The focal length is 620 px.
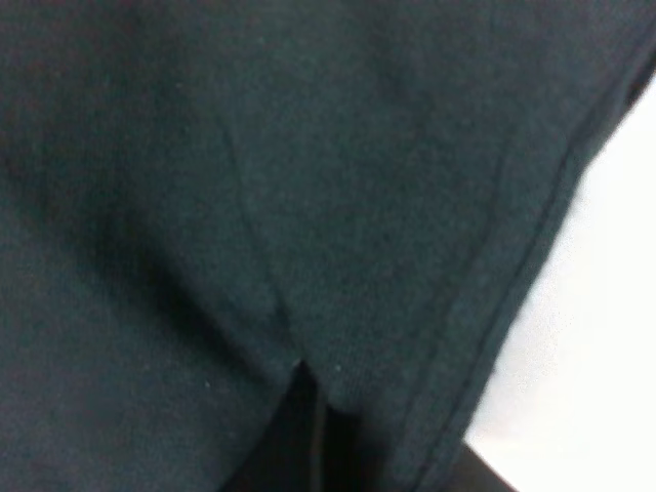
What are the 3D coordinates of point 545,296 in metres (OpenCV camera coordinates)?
(0.059, 0.014, 0.173)

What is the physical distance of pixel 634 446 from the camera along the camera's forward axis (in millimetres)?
194

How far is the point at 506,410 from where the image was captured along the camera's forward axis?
191 mm

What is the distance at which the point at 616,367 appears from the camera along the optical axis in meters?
0.183

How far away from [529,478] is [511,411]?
1.04 inches

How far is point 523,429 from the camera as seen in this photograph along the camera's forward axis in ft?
0.636

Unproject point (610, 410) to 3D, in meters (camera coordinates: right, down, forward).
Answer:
(0.084, 0.049, 0.189)

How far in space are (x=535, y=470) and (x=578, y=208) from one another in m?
0.089

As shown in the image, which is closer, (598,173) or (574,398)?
(598,173)

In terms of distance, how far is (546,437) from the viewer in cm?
19.4

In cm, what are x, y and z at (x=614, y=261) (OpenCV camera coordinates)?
(7.7, 0.4, 17.0)

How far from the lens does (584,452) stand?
0.196 metres

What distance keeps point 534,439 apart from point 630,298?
0.053 m

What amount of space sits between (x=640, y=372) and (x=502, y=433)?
0.044 m

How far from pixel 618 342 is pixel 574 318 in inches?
0.62

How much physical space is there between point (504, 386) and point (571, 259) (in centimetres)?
4.4

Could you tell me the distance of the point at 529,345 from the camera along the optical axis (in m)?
0.181

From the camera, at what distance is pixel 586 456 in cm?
19.6

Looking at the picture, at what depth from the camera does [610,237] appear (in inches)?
6.59
